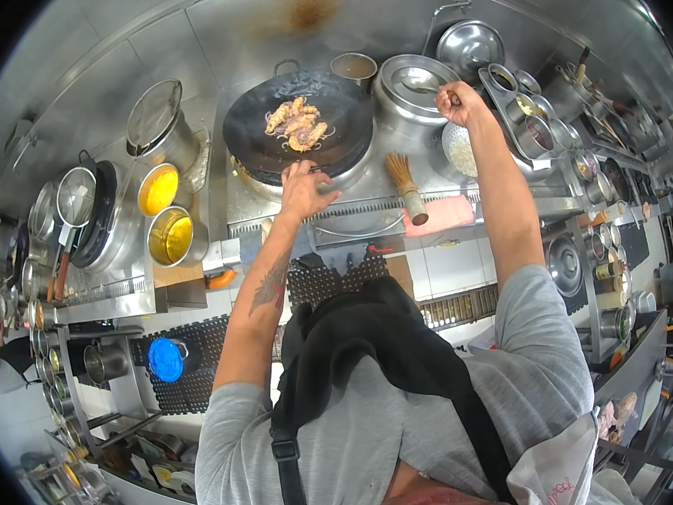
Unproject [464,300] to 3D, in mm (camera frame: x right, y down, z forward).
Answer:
(810, 299, 1471)

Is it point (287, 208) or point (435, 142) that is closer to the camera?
point (287, 208)

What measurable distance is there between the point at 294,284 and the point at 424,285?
0.777m

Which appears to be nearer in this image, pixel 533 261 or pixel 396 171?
pixel 533 261

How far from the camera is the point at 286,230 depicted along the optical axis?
465 mm

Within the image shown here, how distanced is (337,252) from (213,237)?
15.76 inches

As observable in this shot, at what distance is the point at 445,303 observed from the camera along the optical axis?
1477 millimetres

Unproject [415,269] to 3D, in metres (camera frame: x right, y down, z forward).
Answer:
(0.471, 0.102, 1.495)

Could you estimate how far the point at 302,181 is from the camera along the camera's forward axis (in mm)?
509

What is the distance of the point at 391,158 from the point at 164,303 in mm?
927

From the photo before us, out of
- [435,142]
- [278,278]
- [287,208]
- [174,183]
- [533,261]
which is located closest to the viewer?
[533,261]

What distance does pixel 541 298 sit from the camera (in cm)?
22.6

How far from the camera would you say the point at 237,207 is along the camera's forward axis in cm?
81.4

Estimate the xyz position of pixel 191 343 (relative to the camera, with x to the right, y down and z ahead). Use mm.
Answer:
(-942, 576, 1402)

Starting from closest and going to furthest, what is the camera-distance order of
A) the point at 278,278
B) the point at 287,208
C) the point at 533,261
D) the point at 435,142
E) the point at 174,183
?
the point at 533,261 < the point at 278,278 < the point at 287,208 < the point at 174,183 < the point at 435,142

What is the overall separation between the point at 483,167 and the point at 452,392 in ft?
1.141

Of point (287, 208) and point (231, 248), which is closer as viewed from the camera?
point (287, 208)

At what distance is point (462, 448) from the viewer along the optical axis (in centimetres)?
15.2

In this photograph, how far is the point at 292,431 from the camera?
0.194 meters

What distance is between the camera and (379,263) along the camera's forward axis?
1.490 m

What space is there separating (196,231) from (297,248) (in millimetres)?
329

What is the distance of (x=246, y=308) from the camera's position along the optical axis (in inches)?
15.19

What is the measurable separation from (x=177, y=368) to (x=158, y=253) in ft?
2.812
